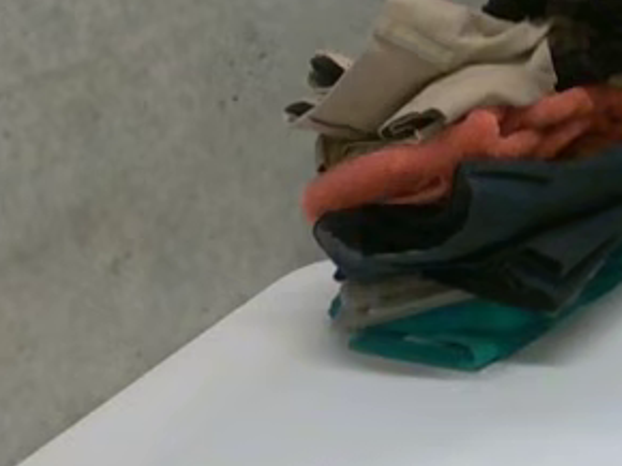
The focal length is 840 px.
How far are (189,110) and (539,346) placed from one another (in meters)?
0.477

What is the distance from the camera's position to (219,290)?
35.98 inches

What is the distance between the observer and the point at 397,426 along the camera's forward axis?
1.803ft

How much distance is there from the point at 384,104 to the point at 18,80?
0.371m

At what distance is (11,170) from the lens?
29.33 inches

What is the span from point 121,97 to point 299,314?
28.0 cm

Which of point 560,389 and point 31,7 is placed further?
point 31,7

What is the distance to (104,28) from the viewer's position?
829 millimetres

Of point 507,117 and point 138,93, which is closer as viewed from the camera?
point 507,117

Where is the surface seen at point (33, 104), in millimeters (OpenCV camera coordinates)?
(-258, -120, 766)

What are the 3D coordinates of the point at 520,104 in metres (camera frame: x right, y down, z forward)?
(0.137, -0.085, 0.553)

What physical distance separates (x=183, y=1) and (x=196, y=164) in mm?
183

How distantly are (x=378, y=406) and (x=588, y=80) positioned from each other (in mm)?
263

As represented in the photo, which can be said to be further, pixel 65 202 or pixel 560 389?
pixel 65 202

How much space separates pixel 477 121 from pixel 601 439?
0.661 ft

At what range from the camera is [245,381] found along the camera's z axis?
0.713 meters

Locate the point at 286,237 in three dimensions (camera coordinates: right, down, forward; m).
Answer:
(-0.030, 0.003, 0.995)

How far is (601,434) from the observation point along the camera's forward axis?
18.33 inches

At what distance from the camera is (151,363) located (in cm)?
84.0

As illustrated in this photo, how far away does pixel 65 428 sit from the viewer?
765mm

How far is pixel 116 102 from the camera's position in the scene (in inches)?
32.90
